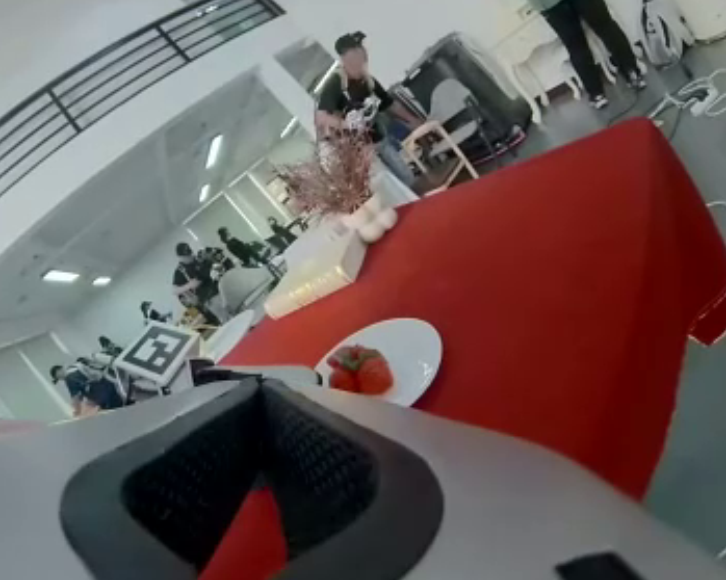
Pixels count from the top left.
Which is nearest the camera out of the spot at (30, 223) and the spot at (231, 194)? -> The spot at (30, 223).
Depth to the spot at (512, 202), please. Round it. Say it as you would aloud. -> Forty-three centimetres.
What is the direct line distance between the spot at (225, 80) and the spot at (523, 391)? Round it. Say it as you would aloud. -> Three hundred seventy-one centimetres.
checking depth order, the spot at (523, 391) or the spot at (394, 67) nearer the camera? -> The spot at (523, 391).
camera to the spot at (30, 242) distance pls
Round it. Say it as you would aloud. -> Two hundred seventeen centimetres.
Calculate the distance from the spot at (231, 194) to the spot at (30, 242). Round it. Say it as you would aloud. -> Three hundred thirty-one centimetres.
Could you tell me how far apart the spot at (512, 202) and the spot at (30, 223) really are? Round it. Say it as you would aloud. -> Three hundred forty-four centimetres.
